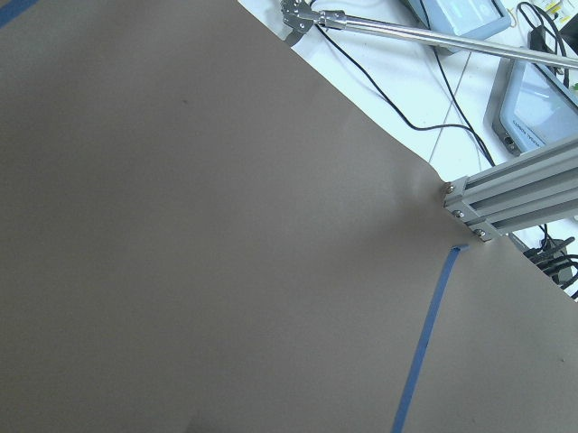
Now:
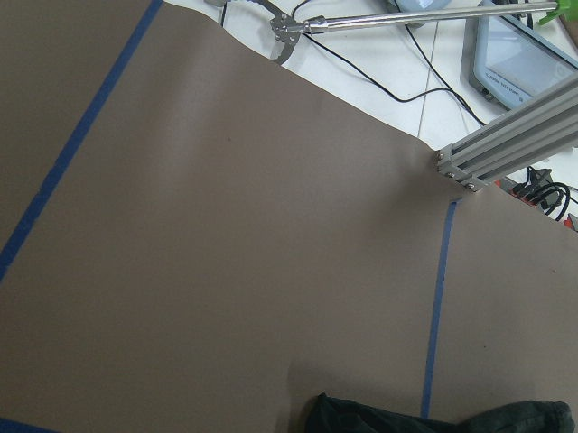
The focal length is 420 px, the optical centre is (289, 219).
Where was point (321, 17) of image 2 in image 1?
[341, 12]
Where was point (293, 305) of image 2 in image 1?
[216, 335]
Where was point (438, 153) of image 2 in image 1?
[448, 186]
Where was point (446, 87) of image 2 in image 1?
[467, 126]
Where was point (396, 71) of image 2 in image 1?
[415, 95]
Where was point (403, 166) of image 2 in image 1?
[402, 190]
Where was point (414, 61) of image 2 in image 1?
[436, 90]
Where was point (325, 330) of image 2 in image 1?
[254, 380]
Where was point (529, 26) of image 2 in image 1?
[565, 85]
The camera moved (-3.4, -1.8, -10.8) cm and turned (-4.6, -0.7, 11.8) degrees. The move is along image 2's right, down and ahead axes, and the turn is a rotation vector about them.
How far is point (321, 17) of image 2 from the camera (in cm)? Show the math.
Same point in image 1: (341, 12)
Lens distortion: small
Without the rotation = (341, 12) rotated by (4.6, 0.7, -11.8) degrees = (300, -39)
Parallax in y = -39 − 17 = -56 px
Pixels from centre = -39 − 219 = -258 px
Depth = (focal length × move down − pixels from centre × move ahead) ÷ parallax = (420 × (-1.8) − (-258) × (-10.8)) ÷ (-56) = (-756 − 2786.4) ÷ (-56) = -3542.4 ÷ (-56) = 63.3 cm
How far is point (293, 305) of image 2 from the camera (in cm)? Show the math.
Same point in image 1: (216, 335)
Lens distortion: small
Without the rotation = (216, 335) rotated by (4.6, 0.7, -11.8) degrees = (244, 311)
Parallax in x = 244 − 293 = -49 px
Pixels from centre = 244 − 289 = -45 px
Depth = (focal length × move right − pixels from centre × move ahead) ÷ parallax = (420 × (-3.4) − (-45) × (-10.8)) ÷ (-49) = (-1428 − 486) ÷ (-49) = -1914 ÷ (-49) = 39.1 cm
